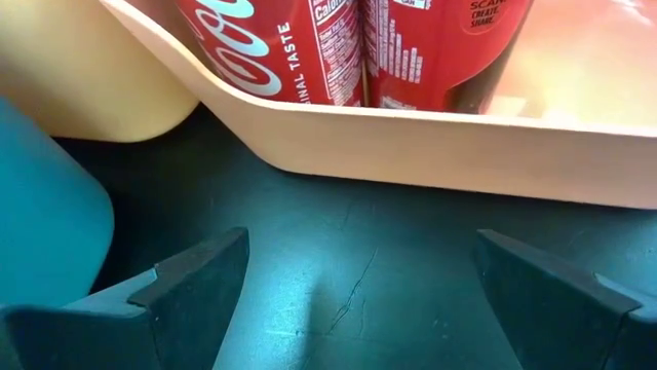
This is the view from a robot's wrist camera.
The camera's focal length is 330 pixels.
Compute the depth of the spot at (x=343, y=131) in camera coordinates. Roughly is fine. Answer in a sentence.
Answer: The distance between the lens and the spot at (x=343, y=131) is 119 millimeters.
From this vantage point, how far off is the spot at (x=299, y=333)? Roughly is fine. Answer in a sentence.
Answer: Relative to the camera, the spot at (x=299, y=333) sits at a depth of 154 millimeters.
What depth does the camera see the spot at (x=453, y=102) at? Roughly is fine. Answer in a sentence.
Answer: In this image, the depth of the spot at (x=453, y=102) is roughly 136 millimeters.
